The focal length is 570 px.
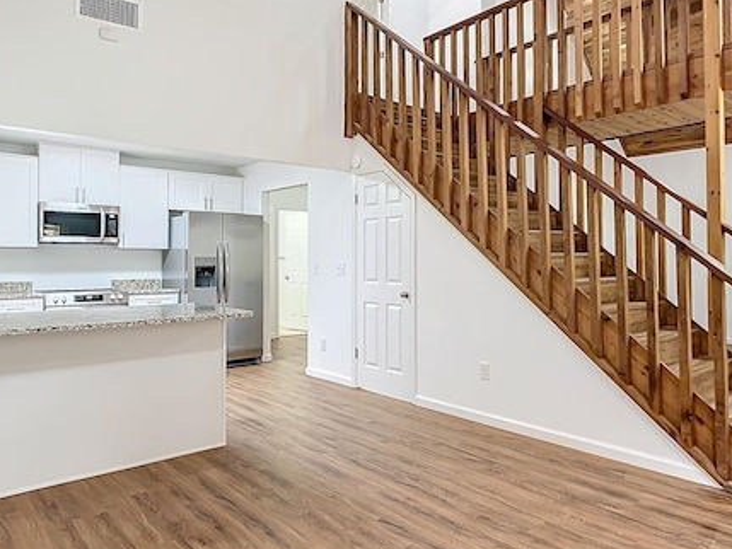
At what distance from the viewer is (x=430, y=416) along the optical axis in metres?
4.40

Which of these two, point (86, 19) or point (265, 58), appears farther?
point (265, 58)

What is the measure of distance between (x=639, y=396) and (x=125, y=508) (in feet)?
9.22

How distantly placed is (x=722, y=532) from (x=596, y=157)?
278cm

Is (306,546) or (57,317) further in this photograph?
(57,317)

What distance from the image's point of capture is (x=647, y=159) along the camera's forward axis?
7.89 metres

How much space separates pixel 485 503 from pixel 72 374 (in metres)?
2.39

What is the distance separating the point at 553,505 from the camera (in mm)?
2830

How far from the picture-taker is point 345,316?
18.2ft

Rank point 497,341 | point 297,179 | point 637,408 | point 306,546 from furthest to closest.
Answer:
1. point 297,179
2. point 497,341
3. point 637,408
4. point 306,546

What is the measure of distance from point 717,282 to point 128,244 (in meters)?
5.64

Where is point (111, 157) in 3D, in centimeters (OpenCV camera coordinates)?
(-266, -124, 604)

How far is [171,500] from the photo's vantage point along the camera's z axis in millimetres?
3022

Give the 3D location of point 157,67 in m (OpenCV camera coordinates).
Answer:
(-1.53, -1.53, 4.16)

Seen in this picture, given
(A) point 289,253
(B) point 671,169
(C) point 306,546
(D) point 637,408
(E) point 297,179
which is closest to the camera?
(C) point 306,546

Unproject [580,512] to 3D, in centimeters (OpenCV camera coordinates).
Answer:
(104, 114, 275)

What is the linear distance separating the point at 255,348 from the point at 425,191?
310 cm

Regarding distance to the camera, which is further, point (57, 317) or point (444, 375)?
point (444, 375)

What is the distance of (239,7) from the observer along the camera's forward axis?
4539 millimetres

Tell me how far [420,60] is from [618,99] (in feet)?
5.31

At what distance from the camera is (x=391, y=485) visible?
3.12 m

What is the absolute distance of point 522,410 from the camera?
391 centimetres

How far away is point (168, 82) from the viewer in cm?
423
